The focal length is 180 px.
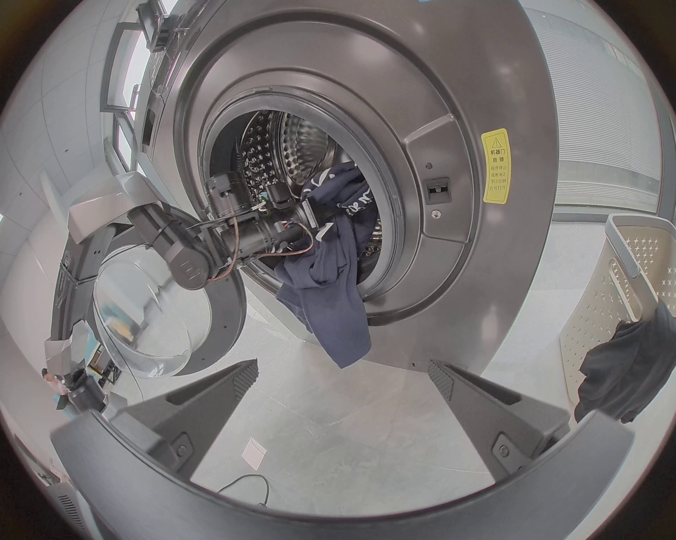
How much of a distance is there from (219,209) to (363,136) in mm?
184

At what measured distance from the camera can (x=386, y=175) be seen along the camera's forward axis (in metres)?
0.138

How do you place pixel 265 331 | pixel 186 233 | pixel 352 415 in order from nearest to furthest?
pixel 186 233 < pixel 352 415 < pixel 265 331

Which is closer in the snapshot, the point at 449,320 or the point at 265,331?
the point at 449,320

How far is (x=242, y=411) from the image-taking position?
50.9 centimetres

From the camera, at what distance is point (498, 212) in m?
0.111

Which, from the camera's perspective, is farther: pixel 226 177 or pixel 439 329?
pixel 439 329

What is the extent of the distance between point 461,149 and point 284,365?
0.726m

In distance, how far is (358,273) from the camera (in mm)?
283

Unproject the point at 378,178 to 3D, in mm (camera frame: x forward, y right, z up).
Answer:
(143, 34, 77)

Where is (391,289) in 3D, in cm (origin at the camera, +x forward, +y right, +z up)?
(23.9, 7.1, -2.6)

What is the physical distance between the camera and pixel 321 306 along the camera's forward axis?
26.5 cm

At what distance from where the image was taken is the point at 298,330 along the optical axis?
1.868 feet

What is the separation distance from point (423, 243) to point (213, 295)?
1.338 ft

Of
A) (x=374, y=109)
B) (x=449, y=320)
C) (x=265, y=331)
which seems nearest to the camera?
(x=374, y=109)

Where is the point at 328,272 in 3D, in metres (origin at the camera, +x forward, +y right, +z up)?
(0.248, -0.013, -0.004)

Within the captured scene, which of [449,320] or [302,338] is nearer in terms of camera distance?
[449,320]

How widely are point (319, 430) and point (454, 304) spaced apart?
1.587 ft

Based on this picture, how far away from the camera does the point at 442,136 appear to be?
9.9cm

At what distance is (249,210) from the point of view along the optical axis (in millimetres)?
211

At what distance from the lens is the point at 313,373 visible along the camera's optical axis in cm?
54.4

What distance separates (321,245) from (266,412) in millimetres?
597

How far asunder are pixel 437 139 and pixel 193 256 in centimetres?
26.5
